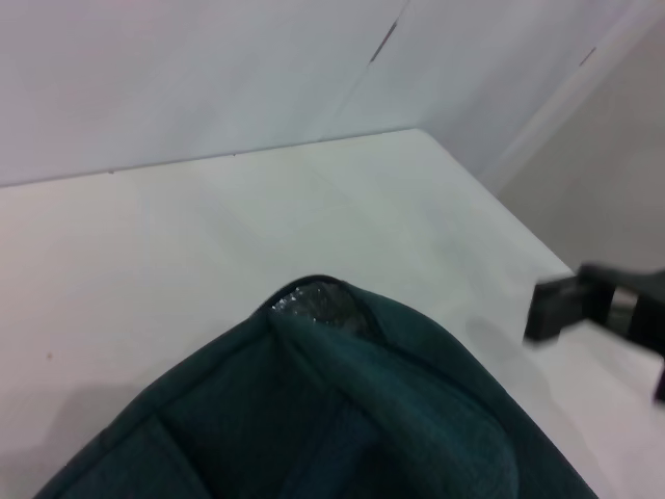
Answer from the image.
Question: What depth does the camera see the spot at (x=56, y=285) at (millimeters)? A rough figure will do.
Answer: 391 mm

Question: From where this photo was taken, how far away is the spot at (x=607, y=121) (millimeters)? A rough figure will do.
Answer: 1349 mm

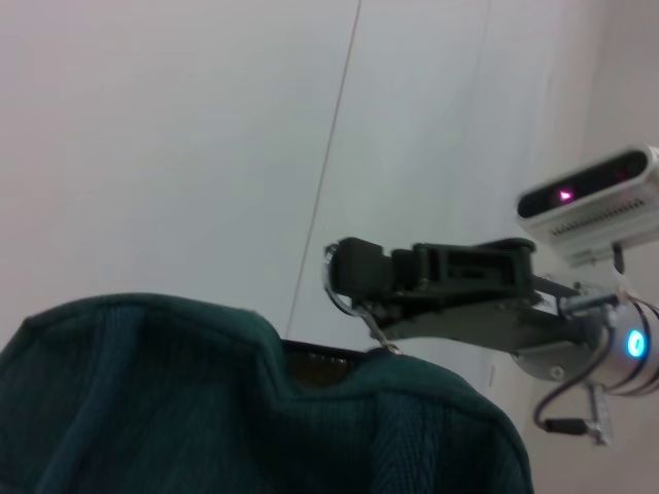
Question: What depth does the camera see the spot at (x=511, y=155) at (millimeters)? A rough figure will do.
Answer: 1130 mm

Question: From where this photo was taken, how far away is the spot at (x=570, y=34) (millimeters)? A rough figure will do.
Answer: 1311 mm

